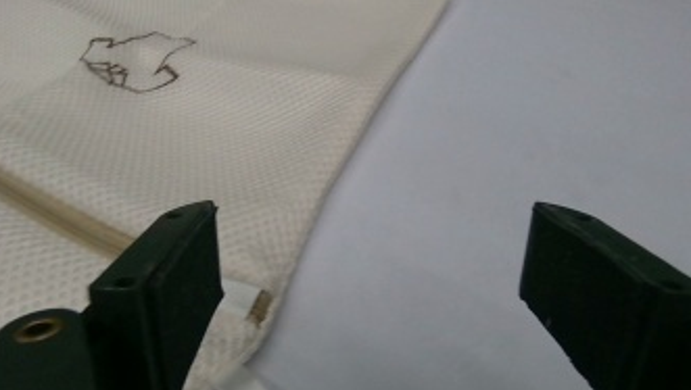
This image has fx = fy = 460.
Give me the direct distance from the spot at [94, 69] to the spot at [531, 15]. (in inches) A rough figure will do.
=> 11 inches
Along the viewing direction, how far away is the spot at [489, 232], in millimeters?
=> 194 millimeters
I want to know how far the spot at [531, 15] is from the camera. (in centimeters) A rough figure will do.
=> 33 centimeters
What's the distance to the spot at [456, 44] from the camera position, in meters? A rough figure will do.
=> 0.30 meters
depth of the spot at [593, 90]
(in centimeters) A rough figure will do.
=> 27 centimeters
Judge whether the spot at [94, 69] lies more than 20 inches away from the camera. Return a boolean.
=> false
